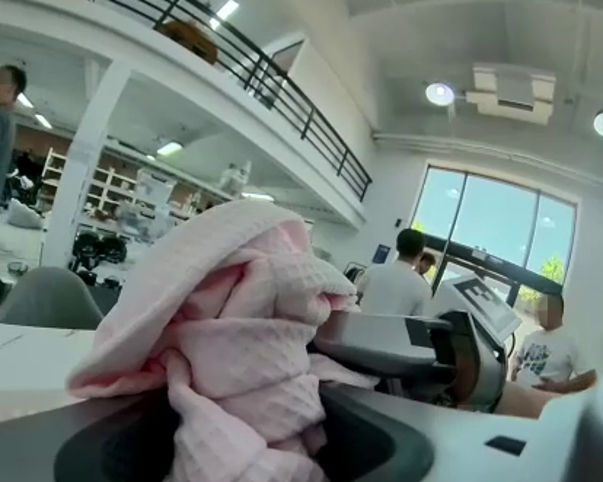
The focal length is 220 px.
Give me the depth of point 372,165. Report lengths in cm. ~559 cm
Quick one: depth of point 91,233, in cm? ~166 cm
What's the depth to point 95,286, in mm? ~1761 mm
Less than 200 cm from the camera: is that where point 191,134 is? no
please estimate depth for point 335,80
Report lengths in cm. ~402 cm
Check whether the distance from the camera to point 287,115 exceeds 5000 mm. no
